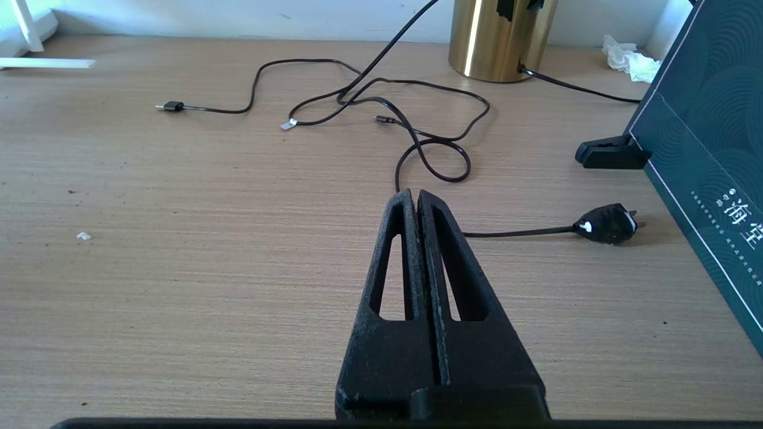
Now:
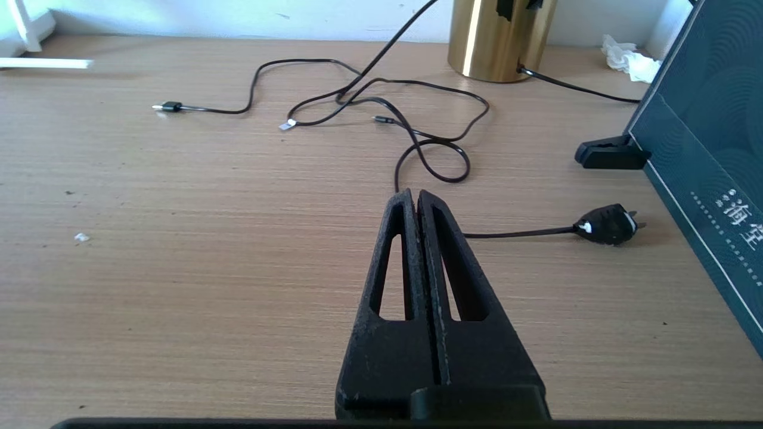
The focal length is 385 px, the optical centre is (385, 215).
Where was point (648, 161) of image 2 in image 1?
[649, 160]
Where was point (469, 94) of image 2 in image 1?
[470, 94]
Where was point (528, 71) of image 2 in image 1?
[529, 71]
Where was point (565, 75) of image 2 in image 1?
[565, 76]
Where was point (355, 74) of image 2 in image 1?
[356, 74]
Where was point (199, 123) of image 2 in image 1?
[200, 122]
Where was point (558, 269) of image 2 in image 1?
[558, 268]
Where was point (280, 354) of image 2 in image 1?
[281, 352]
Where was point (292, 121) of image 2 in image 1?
[293, 121]
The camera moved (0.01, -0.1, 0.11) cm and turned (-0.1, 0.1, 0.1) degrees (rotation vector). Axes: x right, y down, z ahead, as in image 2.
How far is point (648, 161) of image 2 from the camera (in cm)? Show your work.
In image 1: (649, 160)
Lens distortion: small
Corrected for the turn = (649, 160) rotated by (0.1, -0.1, -0.1) degrees = (648, 159)
Shift in y = 159 - 161 = -2 px, too small to triangulate
Depth ≈ 36.7 cm
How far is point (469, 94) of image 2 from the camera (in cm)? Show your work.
In image 1: (470, 94)
Lens distortion: small
Corrected for the turn = (470, 94) rotated by (0.1, -0.1, -0.1) degrees = (469, 93)
Shift in y = 93 - 94 = -1 px, too small to triangulate
Depth ≈ 45.4 cm
